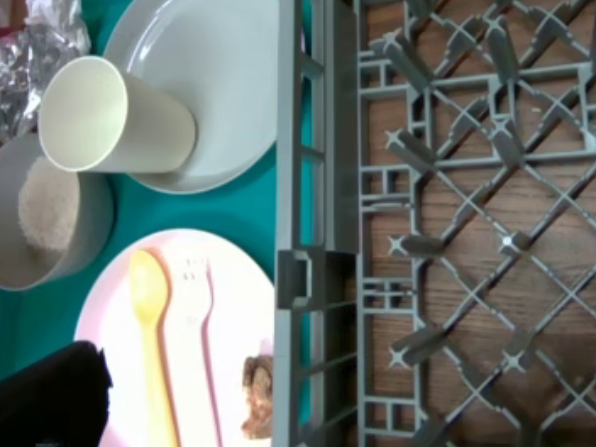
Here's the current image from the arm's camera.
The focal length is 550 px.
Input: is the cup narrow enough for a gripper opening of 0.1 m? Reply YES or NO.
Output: YES
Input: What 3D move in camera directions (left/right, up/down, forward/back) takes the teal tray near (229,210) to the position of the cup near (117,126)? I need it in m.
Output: 0.055 m left, 0.057 m up, 0.062 m back
